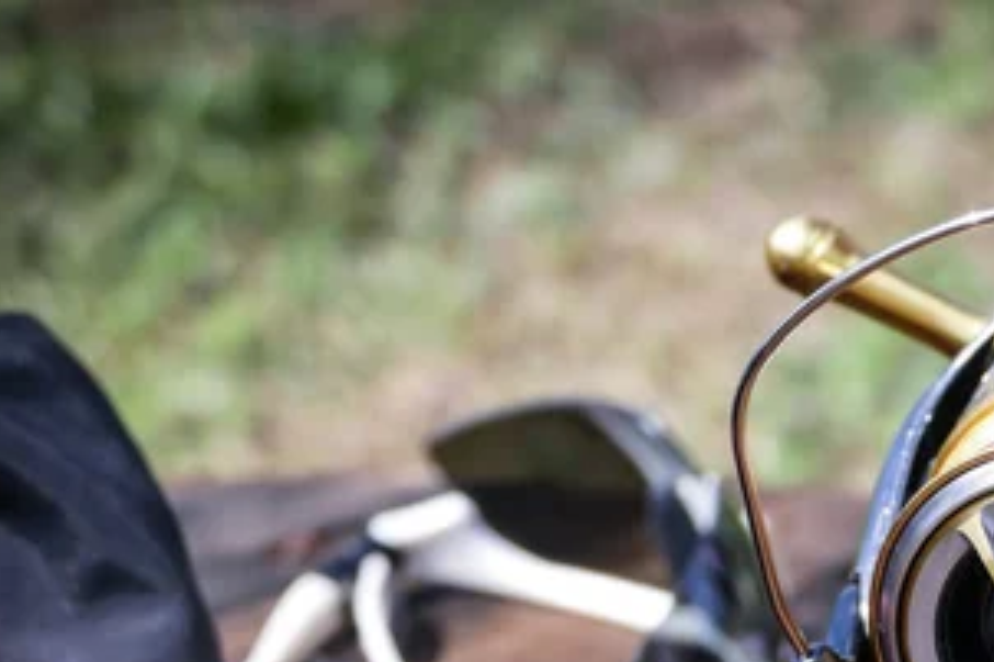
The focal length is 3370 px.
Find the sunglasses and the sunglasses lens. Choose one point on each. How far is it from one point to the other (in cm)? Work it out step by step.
Sunglasses: at (561, 558), depth ≈ 61.4 cm
Sunglasses lens: at (557, 489), depth ≈ 60.7 cm
Offset in the image plane ≈ 1.2 cm
Depth offset = 61.4 - 60.7 = 0.7 cm
Straight-line distance = sqrt(offset in the image plane^2 + depth offset^2) = sqrt(1.2^2 + 0.7^2) = 1.4 cm
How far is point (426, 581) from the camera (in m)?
0.61
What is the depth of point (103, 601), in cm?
51.7
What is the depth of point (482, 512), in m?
0.61
